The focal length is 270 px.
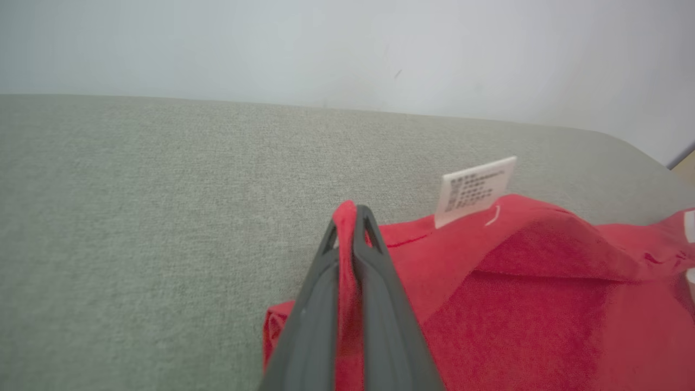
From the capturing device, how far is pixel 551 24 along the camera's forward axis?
1.502ft

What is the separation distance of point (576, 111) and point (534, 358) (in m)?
0.720

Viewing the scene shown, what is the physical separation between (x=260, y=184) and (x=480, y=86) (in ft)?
1.646

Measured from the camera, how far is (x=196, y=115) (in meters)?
0.237

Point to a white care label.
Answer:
(474,189)

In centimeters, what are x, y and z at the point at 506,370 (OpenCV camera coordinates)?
(7.6, 7.9, 12.6)

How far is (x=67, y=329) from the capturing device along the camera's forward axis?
0.104 m

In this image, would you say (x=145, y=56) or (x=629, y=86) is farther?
(x=629, y=86)

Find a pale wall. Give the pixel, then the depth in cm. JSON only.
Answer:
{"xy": [348, 44], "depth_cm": 40.7}

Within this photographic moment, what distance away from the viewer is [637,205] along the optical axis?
27.7cm

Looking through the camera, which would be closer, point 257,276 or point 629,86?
point 257,276

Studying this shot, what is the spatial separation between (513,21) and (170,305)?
0.602 m

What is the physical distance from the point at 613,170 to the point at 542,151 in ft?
0.336

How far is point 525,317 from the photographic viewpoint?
14.7 cm

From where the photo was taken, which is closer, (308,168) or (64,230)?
(64,230)

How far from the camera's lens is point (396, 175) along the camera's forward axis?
222mm

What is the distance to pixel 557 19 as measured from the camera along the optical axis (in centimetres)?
45.2

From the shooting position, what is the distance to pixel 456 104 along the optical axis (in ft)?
1.723

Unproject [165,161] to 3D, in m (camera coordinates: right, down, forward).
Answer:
(-0.129, -0.032, 0.183)
